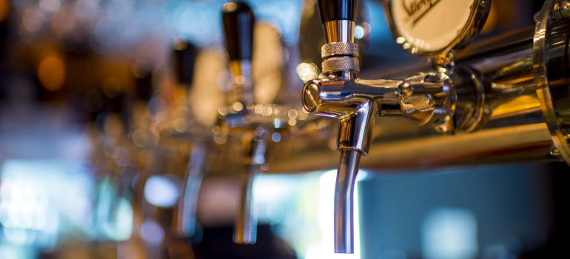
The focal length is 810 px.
Question: Does the beer tap handle at column 184, row 61 measure wider than 4.1 centimetres across?
Answer: No.

Question: What's the metal shaft at column 345, row 201's width?
Answer: 1.1 centimetres.

Question: Measure longest side of the blurred tap at column 189, row 137.
Answer: 19.3 centimetres.

Question: What is the longest measurement of the chrome fitting at column 339, row 49?
Answer: 2.3 centimetres.

